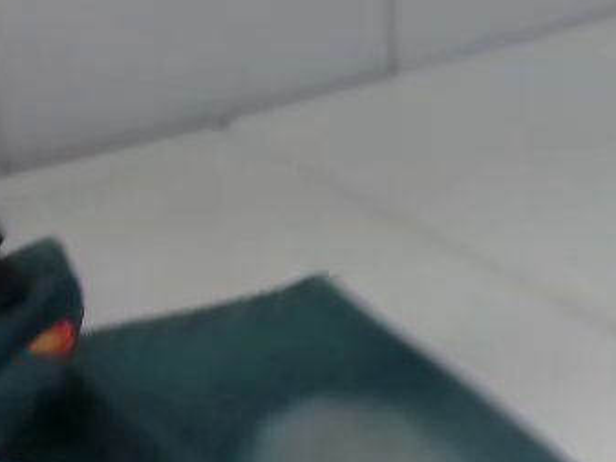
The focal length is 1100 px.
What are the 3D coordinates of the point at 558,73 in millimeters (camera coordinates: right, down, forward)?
(239, -150, 1073)

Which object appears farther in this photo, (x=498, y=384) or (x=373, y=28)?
(x=373, y=28)

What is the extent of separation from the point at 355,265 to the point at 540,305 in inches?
5.00

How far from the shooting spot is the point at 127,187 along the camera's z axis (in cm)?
88.7

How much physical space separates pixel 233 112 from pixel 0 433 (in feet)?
1.827

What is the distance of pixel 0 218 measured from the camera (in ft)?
2.772

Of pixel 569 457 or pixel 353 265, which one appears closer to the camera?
pixel 569 457

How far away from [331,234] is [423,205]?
0.079m

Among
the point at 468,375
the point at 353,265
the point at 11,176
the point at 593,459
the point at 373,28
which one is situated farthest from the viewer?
the point at 373,28

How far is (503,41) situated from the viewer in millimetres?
1166

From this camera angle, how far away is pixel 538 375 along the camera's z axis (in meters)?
0.587

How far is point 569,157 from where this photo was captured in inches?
34.24

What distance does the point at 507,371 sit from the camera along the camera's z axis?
0.593 metres

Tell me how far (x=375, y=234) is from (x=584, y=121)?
0.276 meters

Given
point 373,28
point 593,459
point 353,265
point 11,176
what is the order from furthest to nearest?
point 373,28 > point 11,176 > point 353,265 > point 593,459

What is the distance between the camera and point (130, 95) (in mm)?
972

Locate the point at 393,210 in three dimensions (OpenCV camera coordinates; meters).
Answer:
(0.062, -0.015, 0.801)

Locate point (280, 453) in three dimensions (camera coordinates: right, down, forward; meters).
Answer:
(-0.013, 0.109, 0.540)

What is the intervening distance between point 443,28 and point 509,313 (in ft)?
1.746

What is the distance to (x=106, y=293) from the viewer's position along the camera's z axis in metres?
0.713

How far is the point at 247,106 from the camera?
103.6 cm

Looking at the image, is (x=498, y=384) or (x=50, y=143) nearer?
(x=498, y=384)

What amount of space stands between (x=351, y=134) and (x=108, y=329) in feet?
1.189
